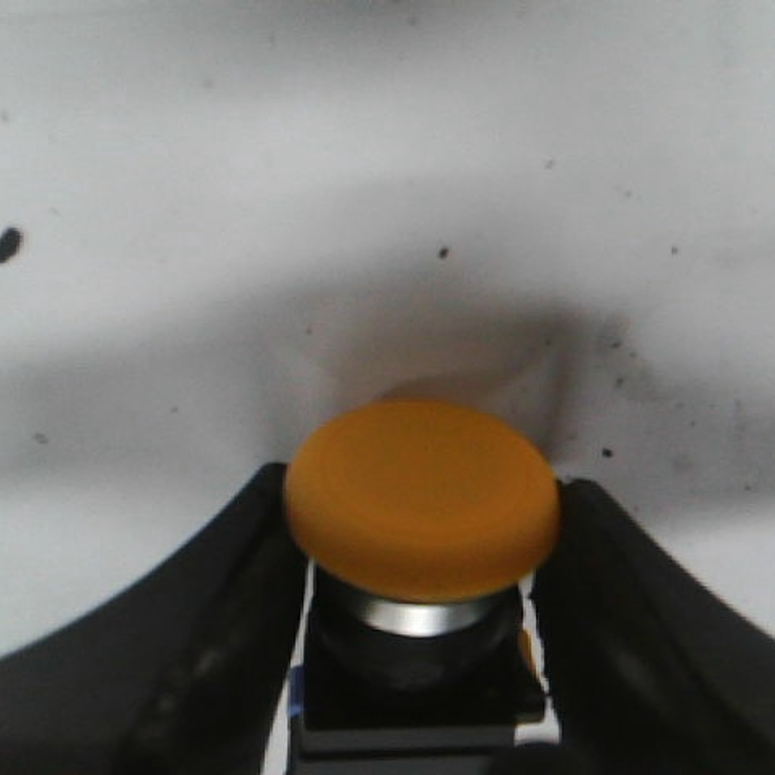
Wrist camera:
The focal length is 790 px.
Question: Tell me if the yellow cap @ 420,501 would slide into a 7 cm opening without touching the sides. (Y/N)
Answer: Y

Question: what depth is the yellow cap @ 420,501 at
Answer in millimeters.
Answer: Depth: 102 mm.

